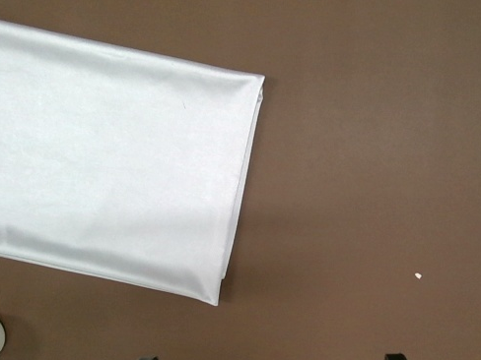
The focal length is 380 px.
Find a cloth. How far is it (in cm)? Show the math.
Location: (115, 147)
Opposite edges: (77, 271), (124, 48)
Size in pixels = sqrt((124 - 77)^2 + (271 - 48)^2) = 228 px
True size ≈ 34.8 cm
Depth = focal length * true size / size in pixels = 380 * 34.8 / 228 = 58.0 cm
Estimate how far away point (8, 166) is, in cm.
57.8
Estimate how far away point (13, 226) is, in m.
0.587
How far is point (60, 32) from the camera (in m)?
0.558
